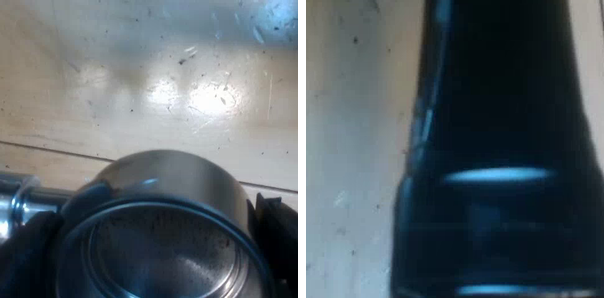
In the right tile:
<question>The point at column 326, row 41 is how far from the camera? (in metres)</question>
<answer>0.288</answer>
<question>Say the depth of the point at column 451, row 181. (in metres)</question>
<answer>0.092</answer>
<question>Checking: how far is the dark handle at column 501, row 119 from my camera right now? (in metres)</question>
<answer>0.097</answer>
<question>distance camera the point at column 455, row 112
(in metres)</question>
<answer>0.099</answer>
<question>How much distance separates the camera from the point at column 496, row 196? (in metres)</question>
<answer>0.091</answer>
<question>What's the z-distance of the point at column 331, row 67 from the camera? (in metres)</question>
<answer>0.284</answer>
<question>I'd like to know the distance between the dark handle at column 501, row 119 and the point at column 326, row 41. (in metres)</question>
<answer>0.204</answer>
